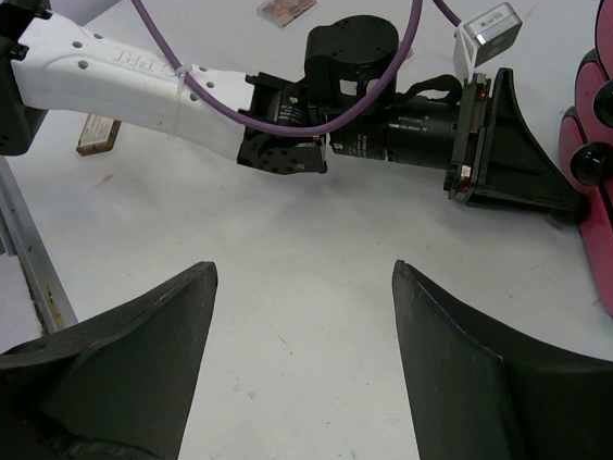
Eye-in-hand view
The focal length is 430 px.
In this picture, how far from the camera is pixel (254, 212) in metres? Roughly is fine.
Roughly 0.47 m.
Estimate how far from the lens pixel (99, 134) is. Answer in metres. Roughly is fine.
Roughly 0.60 m.
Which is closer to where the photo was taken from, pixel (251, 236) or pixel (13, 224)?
Pixel (251, 236).
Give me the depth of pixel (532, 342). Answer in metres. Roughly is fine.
Roughly 0.08 m.
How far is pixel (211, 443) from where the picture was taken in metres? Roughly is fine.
Roughly 0.36 m.
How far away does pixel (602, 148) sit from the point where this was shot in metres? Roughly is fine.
Roughly 0.28 m.
